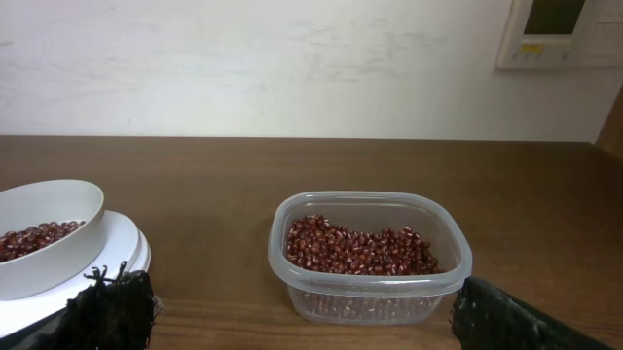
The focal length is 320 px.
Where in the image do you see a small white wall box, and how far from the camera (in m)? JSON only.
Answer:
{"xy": [556, 35], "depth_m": 0.526}

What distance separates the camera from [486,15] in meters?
0.521

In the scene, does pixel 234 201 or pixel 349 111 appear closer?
pixel 234 201

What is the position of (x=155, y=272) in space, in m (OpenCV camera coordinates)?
(-0.157, 0.100, 0.322)

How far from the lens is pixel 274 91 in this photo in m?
0.587

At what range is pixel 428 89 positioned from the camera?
22.95 inches

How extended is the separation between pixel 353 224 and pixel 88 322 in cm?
27.5

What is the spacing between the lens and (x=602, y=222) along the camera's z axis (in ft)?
1.321

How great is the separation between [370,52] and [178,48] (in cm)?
33.6

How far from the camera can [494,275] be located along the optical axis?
32.2cm

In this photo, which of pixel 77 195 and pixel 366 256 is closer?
pixel 366 256

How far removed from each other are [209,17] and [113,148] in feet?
0.969

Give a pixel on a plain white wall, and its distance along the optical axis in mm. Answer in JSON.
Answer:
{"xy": [292, 68], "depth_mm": 566}

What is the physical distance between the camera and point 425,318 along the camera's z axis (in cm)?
26.3

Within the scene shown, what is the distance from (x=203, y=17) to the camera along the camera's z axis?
0.527 meters

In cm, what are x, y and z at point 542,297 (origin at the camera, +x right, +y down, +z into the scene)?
(22.4, 11.7, 30.0)

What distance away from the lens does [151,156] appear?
55.3cm

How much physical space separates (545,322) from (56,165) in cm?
65.5
